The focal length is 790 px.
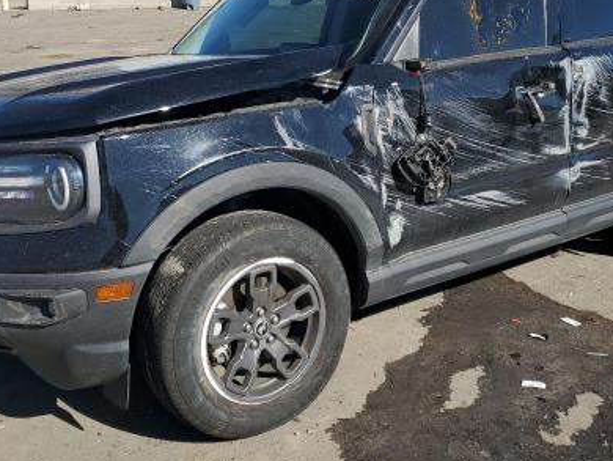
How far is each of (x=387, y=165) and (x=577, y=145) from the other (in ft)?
4.17

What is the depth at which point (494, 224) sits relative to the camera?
3696 mm

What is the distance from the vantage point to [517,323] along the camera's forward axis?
407cm

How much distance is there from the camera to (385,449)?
3020 millimetres

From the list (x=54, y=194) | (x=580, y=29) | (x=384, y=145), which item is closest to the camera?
(x=54, y=194)

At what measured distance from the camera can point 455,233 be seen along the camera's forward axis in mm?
3540

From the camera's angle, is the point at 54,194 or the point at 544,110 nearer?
the point at 54,194

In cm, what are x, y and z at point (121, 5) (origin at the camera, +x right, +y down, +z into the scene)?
(-680, -828, 2893)

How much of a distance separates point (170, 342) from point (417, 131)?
133cm

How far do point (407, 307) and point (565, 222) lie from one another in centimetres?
93

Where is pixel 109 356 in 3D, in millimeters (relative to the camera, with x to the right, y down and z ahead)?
(-674, 428, 2744)

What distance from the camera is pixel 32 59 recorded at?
1418cm

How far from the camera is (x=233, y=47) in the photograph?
3877mm

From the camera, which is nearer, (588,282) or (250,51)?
(250,51)

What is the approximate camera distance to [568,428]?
10.3ft

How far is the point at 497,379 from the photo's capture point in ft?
11.5

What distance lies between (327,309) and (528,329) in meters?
1.35

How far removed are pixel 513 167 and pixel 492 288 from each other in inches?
40.9

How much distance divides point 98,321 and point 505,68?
2.11m

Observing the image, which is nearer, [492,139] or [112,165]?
[112,165]

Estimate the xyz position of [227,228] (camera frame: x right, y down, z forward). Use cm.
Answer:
(-28, -1, 285)

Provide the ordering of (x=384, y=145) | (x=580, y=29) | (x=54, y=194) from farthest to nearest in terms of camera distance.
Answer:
(x=580, y=29)
(x=384, y=145)
(x=54, y=194)

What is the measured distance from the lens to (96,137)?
2613mm
